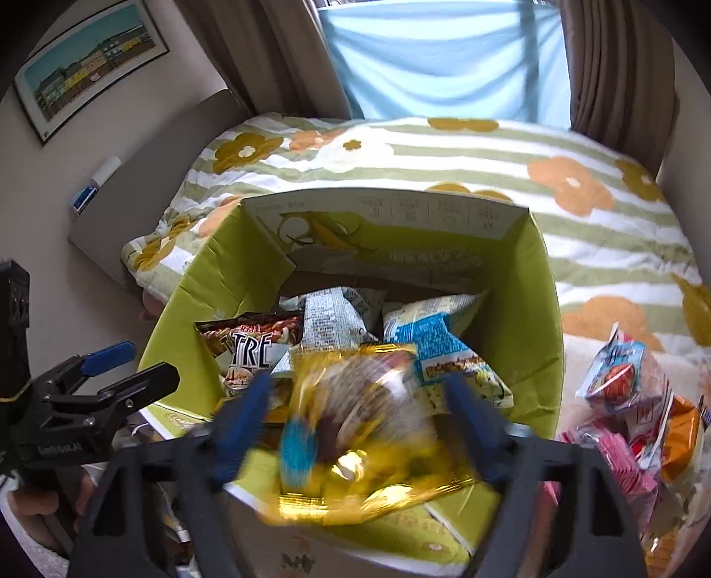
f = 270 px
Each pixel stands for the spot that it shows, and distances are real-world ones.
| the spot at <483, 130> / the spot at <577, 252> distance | 56 centimeters |
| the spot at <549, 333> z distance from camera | 13 centimeters |
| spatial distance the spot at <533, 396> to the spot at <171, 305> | 30 centimeters |
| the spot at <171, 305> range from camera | 22 centimeters |
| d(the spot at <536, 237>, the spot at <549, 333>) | 7 centimeters |
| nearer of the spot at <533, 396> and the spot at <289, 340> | the spot at <533, 396> |
